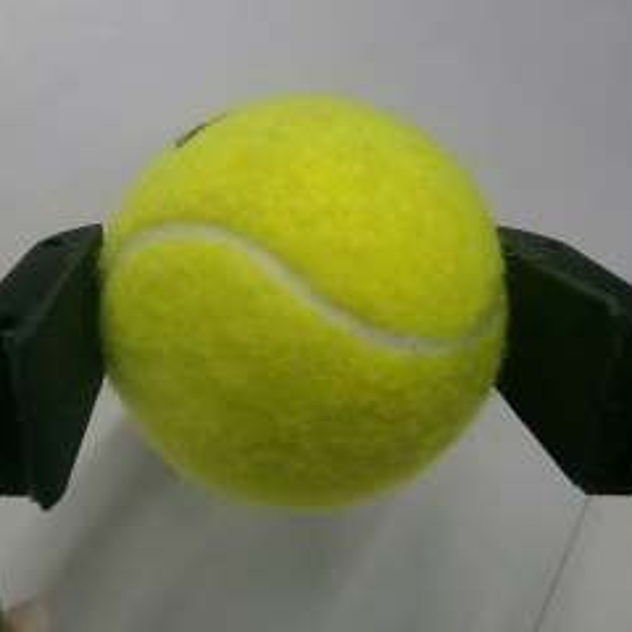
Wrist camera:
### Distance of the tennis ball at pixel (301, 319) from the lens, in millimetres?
77 mm from the camera.

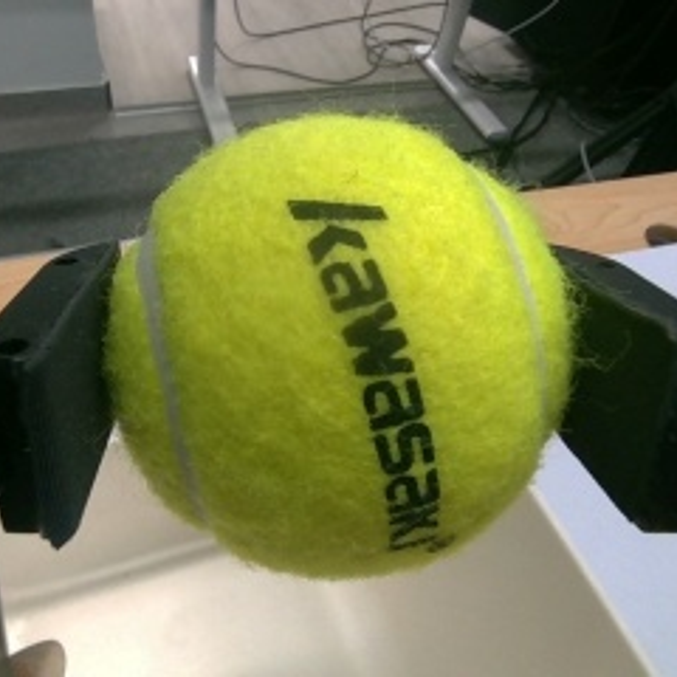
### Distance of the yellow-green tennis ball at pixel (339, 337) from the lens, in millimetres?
76 mm from the camera.

